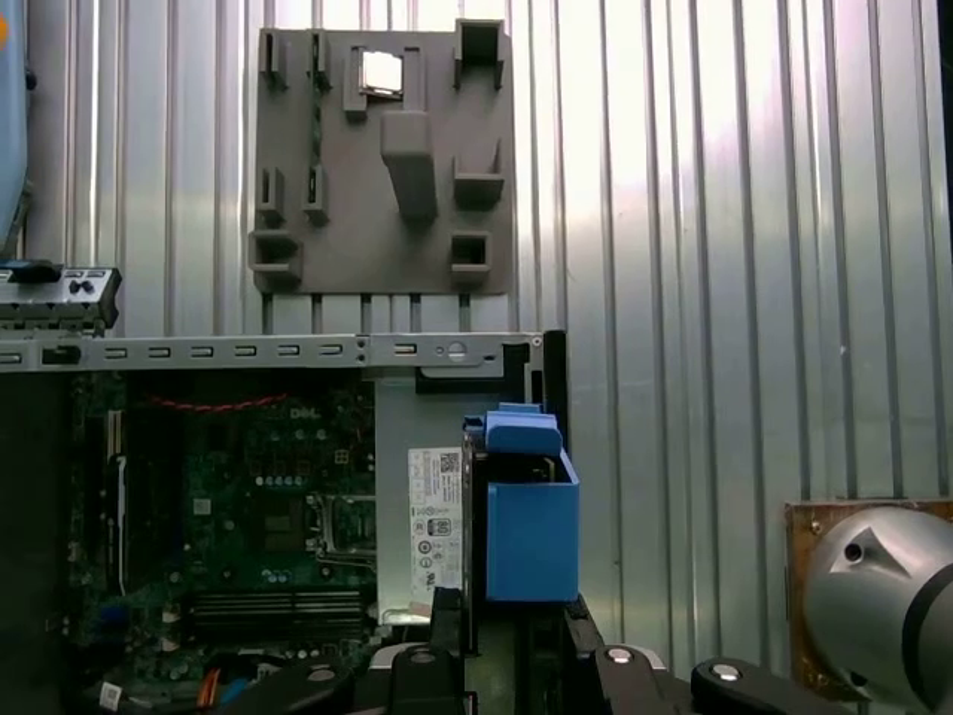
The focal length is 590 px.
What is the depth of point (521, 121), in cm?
48.5
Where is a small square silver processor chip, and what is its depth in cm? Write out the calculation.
Location: (381, 67)
Edges: (381, 52), (381, 96)
Size in pixels = 96 - 52 = 44 px
Real size ≈ 3.5 cm
Depth = focal length · real size / size in pixels = 590 · 3.5 / 44 = 46.9 cm
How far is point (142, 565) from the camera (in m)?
0.393
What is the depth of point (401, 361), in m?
0.302
